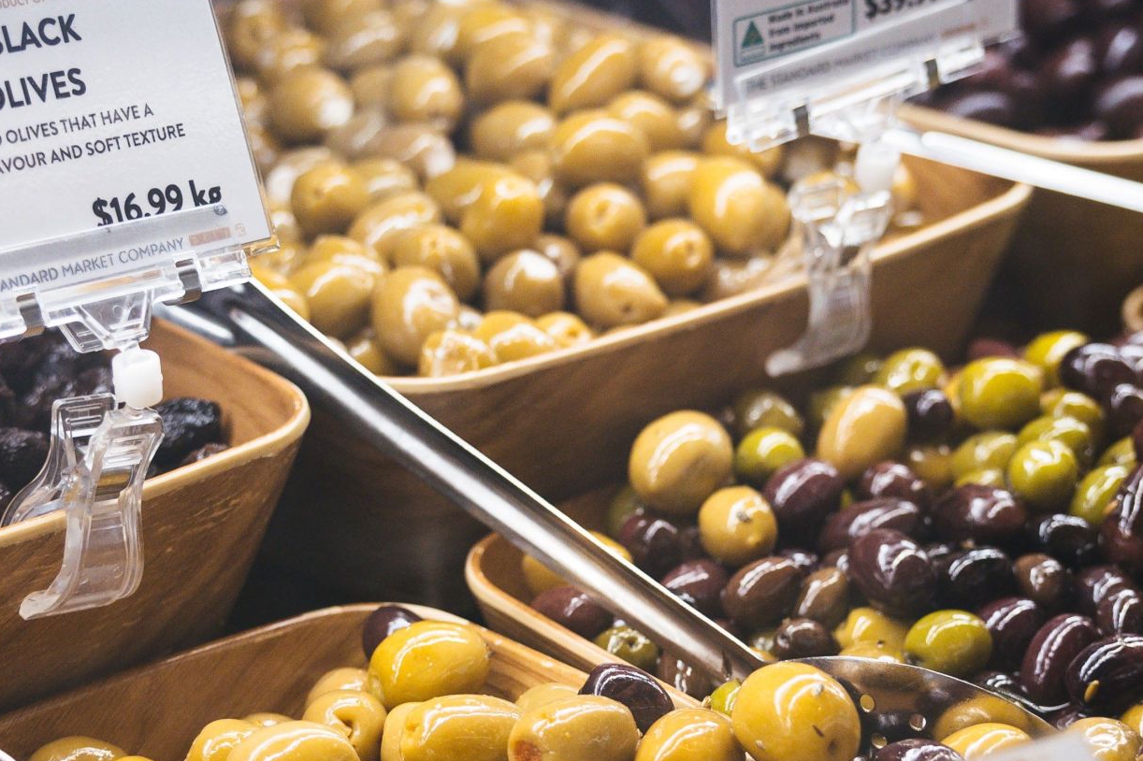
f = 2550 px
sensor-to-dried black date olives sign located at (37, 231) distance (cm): 54.1
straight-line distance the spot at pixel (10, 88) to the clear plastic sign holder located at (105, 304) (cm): 5.0
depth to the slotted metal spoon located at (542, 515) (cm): 58.9
